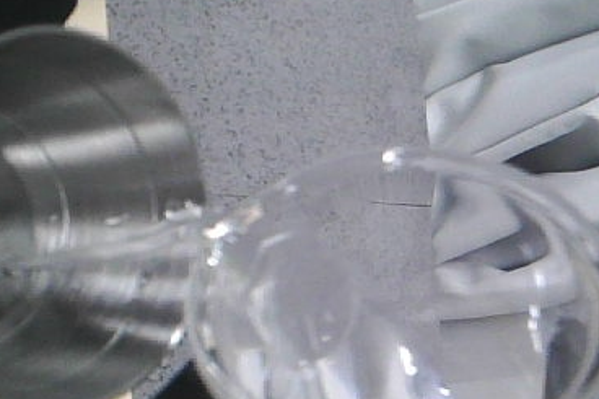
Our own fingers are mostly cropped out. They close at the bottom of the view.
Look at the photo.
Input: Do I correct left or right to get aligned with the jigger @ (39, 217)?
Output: left
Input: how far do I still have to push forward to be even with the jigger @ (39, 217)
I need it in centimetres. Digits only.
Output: 1.1
